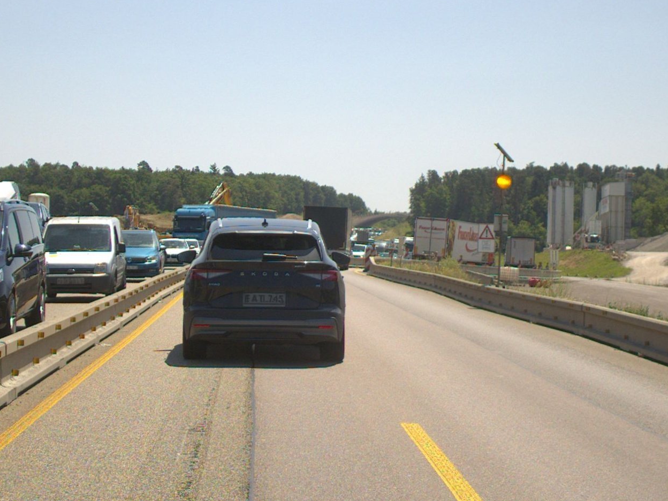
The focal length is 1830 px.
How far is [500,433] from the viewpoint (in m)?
13.9

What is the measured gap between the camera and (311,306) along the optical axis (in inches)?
756

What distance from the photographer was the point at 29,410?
585 inches

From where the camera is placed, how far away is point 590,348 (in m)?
25.8

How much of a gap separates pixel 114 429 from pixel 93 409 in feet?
4.92

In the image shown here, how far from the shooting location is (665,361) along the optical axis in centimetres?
2353

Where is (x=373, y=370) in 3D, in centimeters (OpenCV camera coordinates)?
(43, 128, 1971)

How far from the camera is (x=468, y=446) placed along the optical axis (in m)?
12.9

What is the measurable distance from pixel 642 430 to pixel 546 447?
1511mm

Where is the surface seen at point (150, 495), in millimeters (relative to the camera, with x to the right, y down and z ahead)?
(-1026, 1362, 10229)

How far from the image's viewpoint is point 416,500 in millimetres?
10259

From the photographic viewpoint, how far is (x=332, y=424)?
14.1 metres

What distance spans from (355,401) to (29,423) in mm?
3371

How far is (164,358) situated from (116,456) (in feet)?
29.4

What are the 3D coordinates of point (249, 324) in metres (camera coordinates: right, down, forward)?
(-0.88, 0.77, 19.07)

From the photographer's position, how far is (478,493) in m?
10.6

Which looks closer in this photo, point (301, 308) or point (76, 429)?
point (76, 429)

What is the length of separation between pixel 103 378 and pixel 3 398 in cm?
371

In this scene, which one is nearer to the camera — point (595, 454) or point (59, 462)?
point (59, 462)

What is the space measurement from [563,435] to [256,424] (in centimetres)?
233

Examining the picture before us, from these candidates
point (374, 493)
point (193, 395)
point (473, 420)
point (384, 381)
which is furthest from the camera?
point (384, 381)

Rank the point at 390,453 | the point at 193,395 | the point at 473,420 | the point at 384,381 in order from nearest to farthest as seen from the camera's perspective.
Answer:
the point at 390,453, the point at 473,420, the point at 193,395, the point at 384,381
